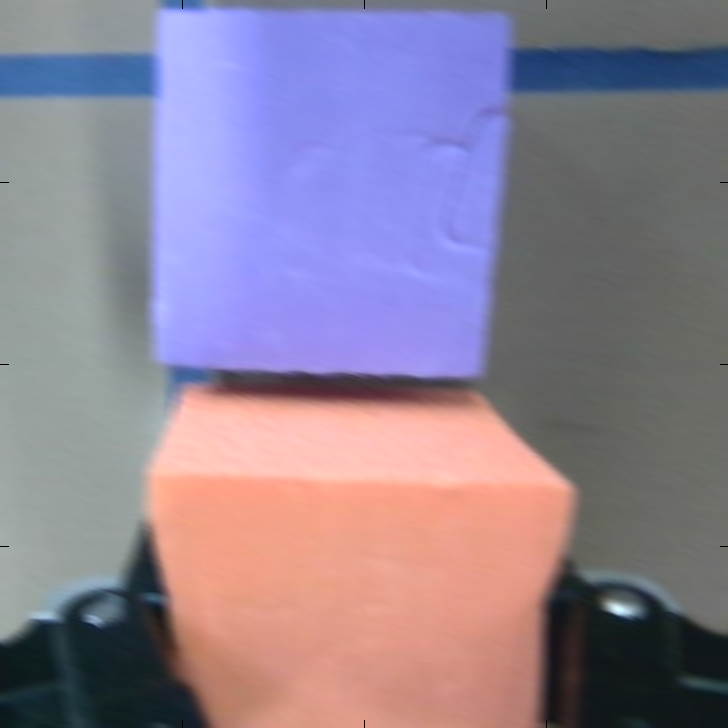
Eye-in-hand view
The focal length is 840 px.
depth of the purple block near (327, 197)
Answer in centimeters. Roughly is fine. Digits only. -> 14
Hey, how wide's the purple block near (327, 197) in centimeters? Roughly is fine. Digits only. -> 6
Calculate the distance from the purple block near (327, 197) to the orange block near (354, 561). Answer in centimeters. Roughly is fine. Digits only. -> 6
